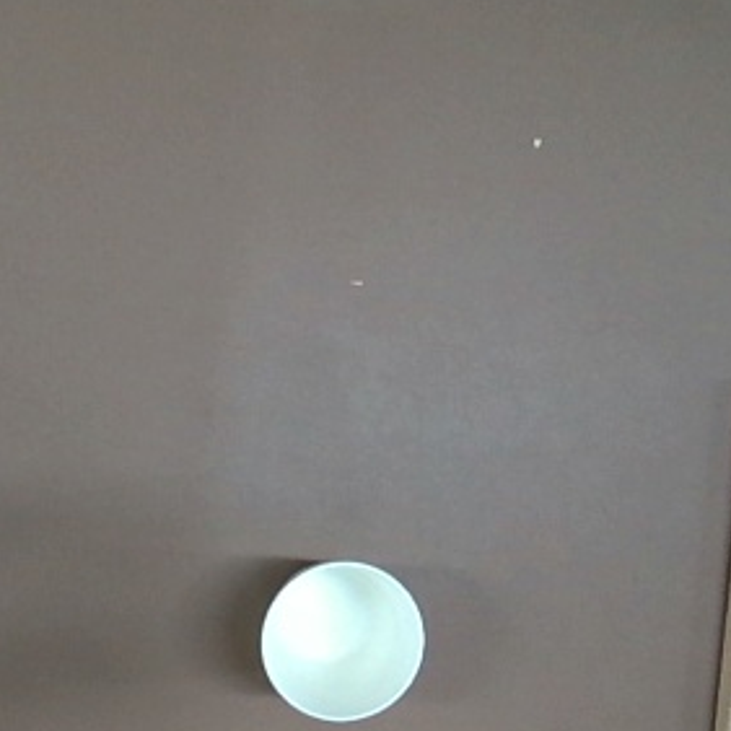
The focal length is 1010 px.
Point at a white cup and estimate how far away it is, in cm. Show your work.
Pixel: (343, 641)
Edges: (343, 563), (343, 721)
Apparent size = 721 - 563 = 158 px
Real size: about 8.1 cm
Depth = focal length * real size / apparent size = 1010 * 8.1 / 158 = 51.8 cm
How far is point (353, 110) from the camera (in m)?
0.54
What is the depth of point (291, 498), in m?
0.55
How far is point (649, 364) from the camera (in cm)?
55.7
